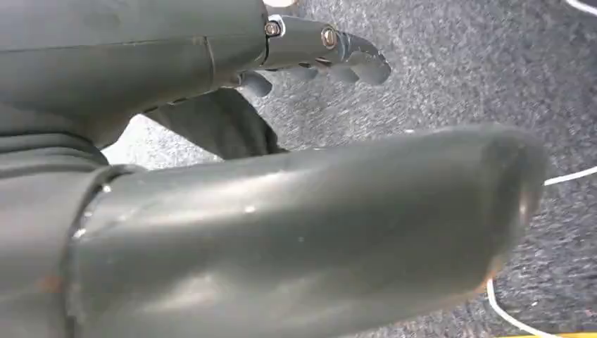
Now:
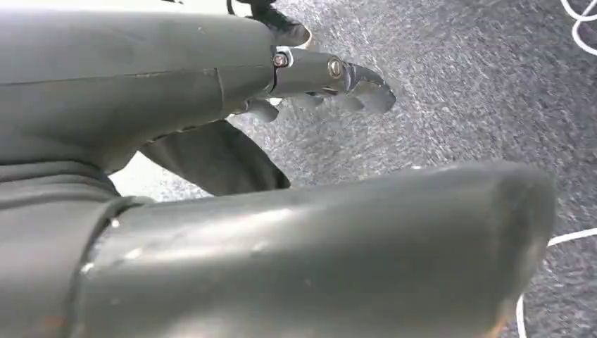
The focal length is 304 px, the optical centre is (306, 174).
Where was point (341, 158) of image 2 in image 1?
[327, 113]
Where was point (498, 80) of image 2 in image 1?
[485, 35]
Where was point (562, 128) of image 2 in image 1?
[541, 83]
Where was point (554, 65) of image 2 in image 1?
[540, 19]
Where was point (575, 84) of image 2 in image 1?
[558, 38]
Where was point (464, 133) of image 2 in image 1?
[448, 88]
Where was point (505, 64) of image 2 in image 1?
[493, 18]
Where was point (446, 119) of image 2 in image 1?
[432, 74]
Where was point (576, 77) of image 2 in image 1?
[560, 31]
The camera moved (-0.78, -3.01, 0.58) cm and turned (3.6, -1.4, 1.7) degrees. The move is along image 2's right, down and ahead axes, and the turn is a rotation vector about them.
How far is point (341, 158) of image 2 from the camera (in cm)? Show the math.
In image 1: (327, 113)
Lens distortion: small
With the camera's turn undone = (327, 113) rotated by (-3.6, 1.4, -1.7) degrees = (333, 132)
Parallax in y = 132 - 158 = -26 px
Pixels from centre = 132 - 174 = -42 px
Depth = (focal length * move down - pixels from centre * move ahead) / parallax = (304 * (-3.01) - (-42) * 0.58) / (-26) = (-915.04 - (-24.36)) / (-26) = -890.68 / (-26) = 34.3 cm
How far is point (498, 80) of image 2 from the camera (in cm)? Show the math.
In image 1: (485, 35)
Lens distortion: small
With the camera's turn undone = (485, 35) rotated by (-3.6, 1.4, -1.7) degrees = (486, 50)
Parallax in y = 50 - 80 = -30 px
Pixels from centre = 50 - 174 = -124 px
Depth = (focal length * move down - pixels from centre * move ahead) / parallax = (304 * (-3.01) - (-124) * 0.58) / (-30) = (-915.04 - (-71.92)) / (-30) = -843.12 / (-30) = 28.1 cm
